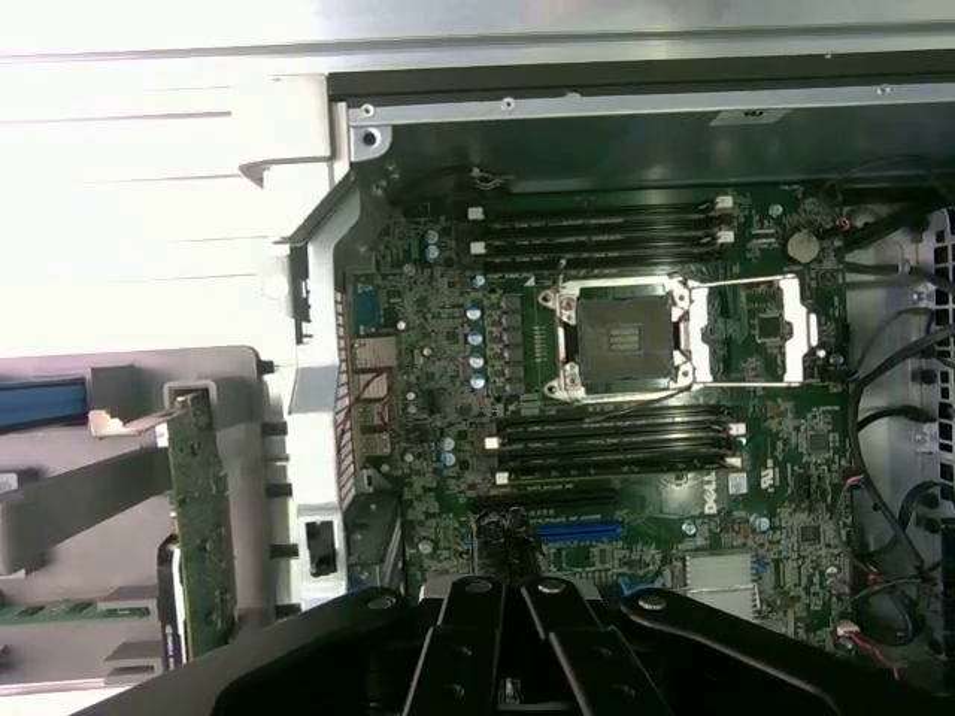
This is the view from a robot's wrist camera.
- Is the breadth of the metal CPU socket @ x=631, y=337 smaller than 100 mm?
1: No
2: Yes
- 2: Yes
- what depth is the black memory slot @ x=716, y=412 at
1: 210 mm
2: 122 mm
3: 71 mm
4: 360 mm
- 4: 360 mm
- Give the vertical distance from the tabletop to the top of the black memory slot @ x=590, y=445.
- 18 mm
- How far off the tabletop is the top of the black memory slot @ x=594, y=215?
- 22 mm
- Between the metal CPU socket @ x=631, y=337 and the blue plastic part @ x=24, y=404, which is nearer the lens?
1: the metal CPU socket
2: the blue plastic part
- 2: the blue plastic part
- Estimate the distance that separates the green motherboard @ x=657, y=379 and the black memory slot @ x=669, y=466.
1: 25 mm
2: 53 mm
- 2: 53 mm
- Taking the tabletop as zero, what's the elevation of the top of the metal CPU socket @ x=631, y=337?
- 16 mm
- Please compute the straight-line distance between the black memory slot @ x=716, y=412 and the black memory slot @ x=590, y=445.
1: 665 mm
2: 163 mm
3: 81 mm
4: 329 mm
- 3: 81 mm
